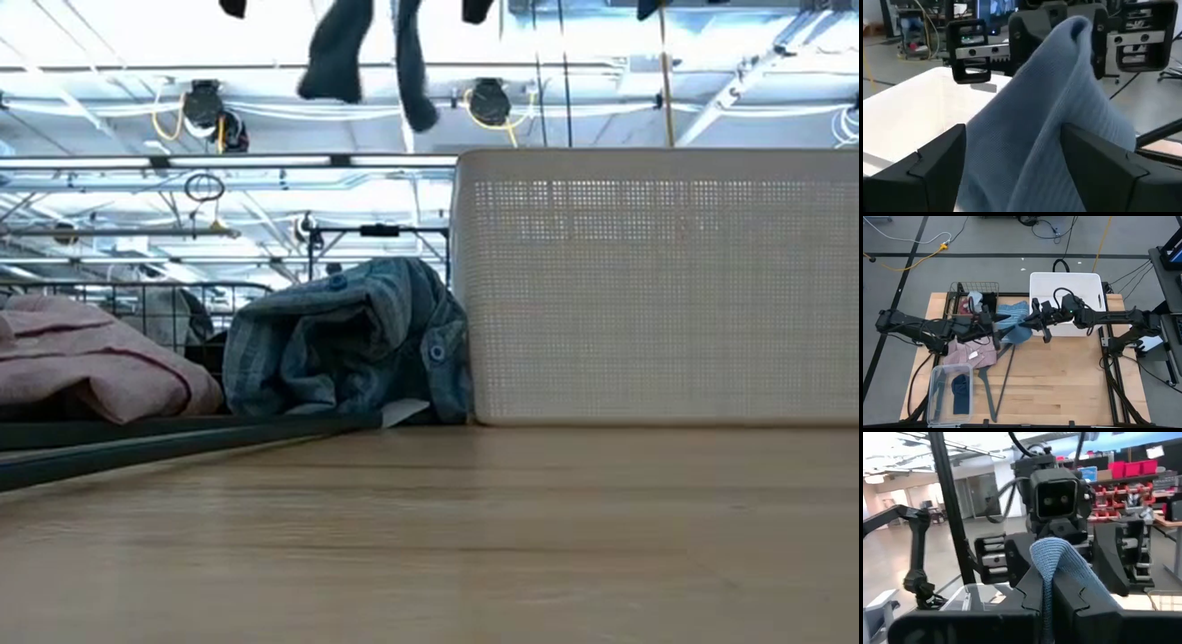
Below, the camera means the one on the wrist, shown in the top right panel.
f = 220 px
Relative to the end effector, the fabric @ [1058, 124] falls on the right.
